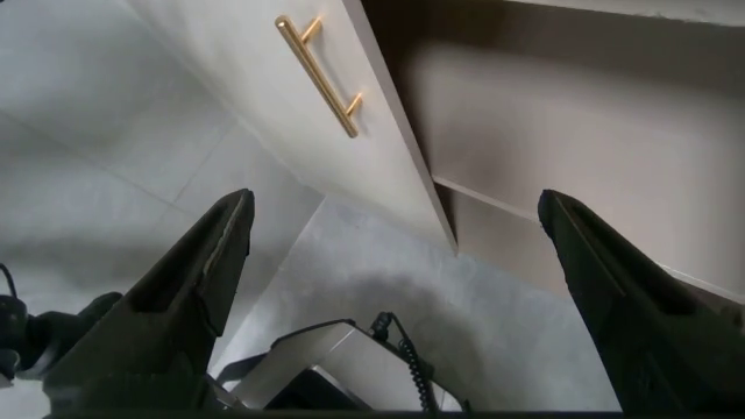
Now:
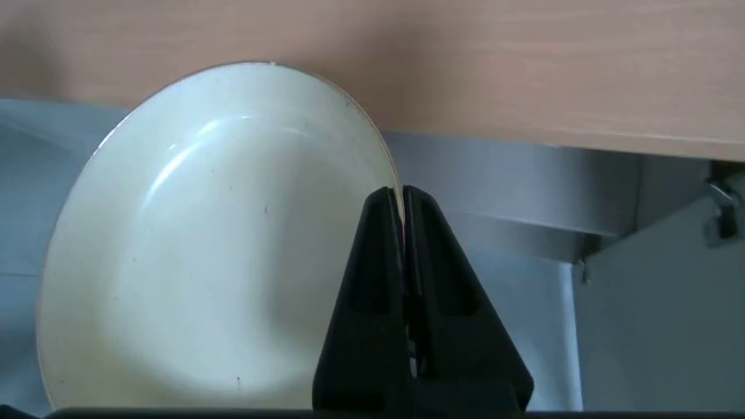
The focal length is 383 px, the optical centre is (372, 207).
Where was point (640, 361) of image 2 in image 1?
out of view
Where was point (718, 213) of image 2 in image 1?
out of view
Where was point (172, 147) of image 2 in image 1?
out of view
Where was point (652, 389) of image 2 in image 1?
out of view
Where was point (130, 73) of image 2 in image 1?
out of view
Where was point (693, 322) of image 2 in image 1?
out of view
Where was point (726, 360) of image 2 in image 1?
out of view
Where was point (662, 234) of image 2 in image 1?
out of view
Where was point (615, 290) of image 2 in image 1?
out of view
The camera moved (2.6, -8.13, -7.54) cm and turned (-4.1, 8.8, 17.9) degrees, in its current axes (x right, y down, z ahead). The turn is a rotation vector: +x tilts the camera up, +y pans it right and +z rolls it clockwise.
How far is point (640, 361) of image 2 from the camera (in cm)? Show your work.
In image 1: out of view, so can't triangulate
Estimated depth ≈ 38.7 cm
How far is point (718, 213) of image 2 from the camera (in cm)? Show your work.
In image 1: out of view, so can't triangulate
Estimated depth ≈ 26.9 cm
